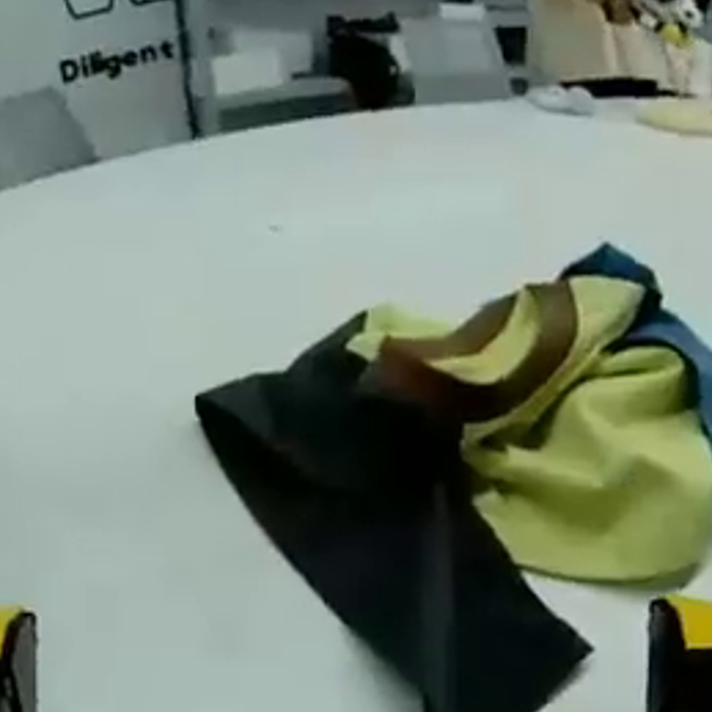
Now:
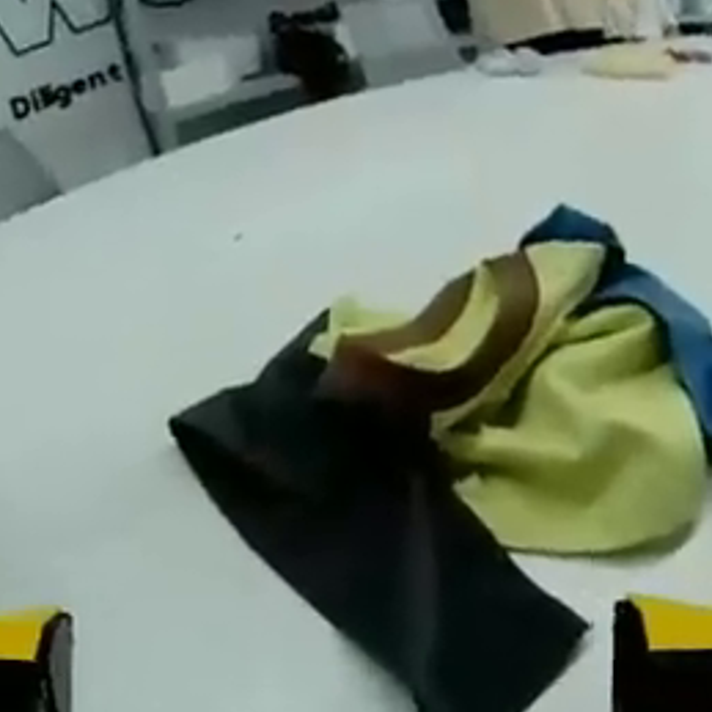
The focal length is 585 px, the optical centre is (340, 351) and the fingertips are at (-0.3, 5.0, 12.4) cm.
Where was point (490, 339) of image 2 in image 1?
[529, 360]
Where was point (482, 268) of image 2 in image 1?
[525, 291]
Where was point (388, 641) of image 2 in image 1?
[399, 644]
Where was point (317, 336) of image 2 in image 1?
[354, 336]
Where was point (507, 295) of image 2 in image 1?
[547, 321]
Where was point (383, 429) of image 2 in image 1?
[424, 433]
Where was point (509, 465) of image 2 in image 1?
[530, 487]
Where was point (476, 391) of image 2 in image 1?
[507, 410]
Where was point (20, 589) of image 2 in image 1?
[11, 550]
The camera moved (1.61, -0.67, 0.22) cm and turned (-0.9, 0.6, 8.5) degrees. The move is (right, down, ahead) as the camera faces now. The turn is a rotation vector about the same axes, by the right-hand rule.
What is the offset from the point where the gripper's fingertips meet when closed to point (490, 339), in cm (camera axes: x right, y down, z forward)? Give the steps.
Match in image 1: (529, 360)
Lens distortion: too large to triangulate
Estimated depth ≈ 25.8 cm
Right of the camera ≈ 6.8 cm
Down from the camera ≈ -0.5 cm
From the fingertips = (right, down, depth) - fingertips = (6.8, -0.5, 25.8) - (-0.3, 5.0, 12.4) = (7.1, -5.5, 13.4) cm
Between the fingers? no
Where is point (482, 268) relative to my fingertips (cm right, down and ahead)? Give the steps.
Match in image 1: (525, 291)
Lens distortion: too large to triangulate
Estimated depth ≈ 31.5 cm
Right of the camera ≈ 7.9 cm
Down from the camera ≈ -4.6 cm
From the fingertips = (right, down, depth) - fingertips = (7.9, -4.6, 31.5) - (-0.3, 5.0, 12.4) = (8.2, -9.6, 19.1) cm
Between the fingers? no
